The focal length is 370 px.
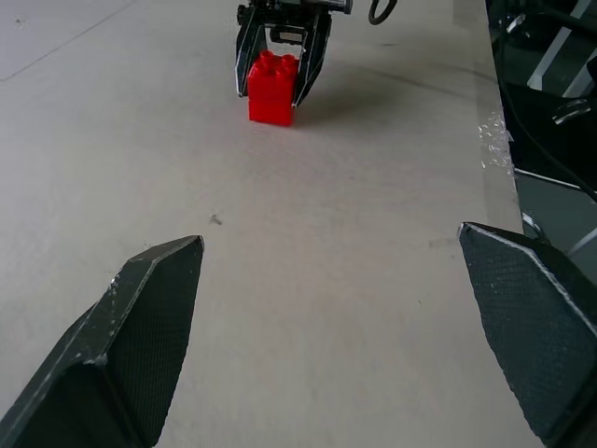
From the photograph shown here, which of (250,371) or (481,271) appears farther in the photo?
(250,371)

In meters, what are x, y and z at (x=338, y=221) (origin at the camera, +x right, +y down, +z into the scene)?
(0.022, -0.003, 0.212)

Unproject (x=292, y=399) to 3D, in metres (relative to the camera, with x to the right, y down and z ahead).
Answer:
(-0.003, 0.069, 0.146)

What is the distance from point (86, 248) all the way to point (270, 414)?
0.124 metres

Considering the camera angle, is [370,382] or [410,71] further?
[410,71]

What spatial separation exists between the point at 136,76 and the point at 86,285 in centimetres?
19.9

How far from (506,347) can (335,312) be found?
99 mm

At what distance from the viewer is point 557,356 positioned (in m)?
0.063

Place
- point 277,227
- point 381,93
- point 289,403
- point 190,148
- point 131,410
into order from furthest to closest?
1. point 381,93
2. point 190,148
3. point 277,227
4. point 289,403
5. point 131,410

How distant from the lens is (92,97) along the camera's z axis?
10.77 inches

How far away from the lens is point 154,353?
0.070 metres

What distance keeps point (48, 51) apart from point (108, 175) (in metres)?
0.182

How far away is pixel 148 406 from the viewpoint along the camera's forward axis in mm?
67

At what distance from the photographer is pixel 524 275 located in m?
0.072

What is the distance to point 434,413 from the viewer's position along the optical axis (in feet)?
0.475

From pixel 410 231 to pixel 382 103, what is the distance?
0.135m

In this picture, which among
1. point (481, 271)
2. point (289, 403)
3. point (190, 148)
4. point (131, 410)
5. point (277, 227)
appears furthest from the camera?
point (190, 148)

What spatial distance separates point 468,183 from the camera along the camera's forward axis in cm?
24.1

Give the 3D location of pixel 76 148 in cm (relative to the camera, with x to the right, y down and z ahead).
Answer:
(-14.5, -5.0, 23.5)

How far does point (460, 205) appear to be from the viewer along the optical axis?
0.743 ft

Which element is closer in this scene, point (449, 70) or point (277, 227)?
point (277, 227)

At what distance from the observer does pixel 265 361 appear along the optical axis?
15.5 cm

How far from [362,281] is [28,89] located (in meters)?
0.286
